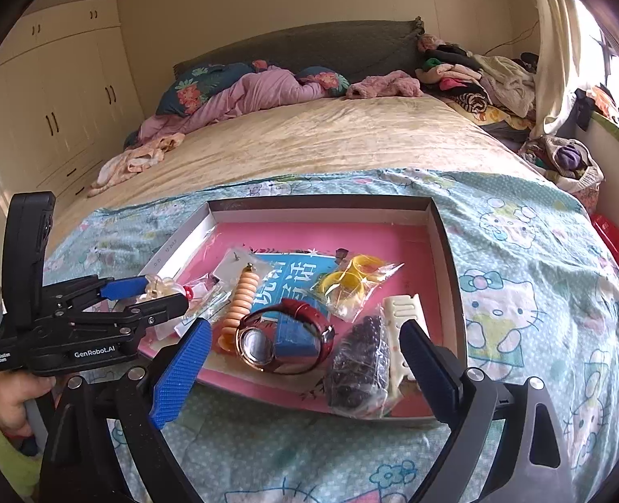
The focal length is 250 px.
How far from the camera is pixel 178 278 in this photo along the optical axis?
0.273 m

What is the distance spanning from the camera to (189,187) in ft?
1.640

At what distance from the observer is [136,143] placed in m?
1.078

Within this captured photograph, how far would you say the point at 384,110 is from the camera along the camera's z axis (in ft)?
2.728

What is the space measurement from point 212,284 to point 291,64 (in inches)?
75.93

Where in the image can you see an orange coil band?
(240, 300)

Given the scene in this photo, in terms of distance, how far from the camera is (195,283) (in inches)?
9.49

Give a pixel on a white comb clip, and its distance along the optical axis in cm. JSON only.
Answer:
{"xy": [400, 312], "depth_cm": 15.2}

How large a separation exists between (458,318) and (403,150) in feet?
1.473

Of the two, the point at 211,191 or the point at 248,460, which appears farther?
the point at 211,191

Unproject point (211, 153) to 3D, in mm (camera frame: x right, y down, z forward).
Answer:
(-305, -309, 695)

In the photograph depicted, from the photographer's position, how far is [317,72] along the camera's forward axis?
1.197 meters

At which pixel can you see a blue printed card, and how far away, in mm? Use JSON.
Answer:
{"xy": [291, 272], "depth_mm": 244}

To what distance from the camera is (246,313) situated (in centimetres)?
19.3

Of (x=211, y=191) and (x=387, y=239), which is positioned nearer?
(x=387, y=239)

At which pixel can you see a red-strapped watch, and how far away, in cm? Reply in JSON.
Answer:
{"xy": [263, 345], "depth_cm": 16.6}

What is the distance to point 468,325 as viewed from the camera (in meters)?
0.169

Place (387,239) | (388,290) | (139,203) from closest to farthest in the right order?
(388,290) < (387,239) < (139,203)

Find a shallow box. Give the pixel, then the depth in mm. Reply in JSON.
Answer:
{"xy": [319, 203], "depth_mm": 296}

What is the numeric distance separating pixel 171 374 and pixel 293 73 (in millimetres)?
1720

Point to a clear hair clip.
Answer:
[161,284]

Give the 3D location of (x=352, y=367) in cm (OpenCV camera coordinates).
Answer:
(2.2, 5.9, 11.7)

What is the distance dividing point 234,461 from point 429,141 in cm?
68.1
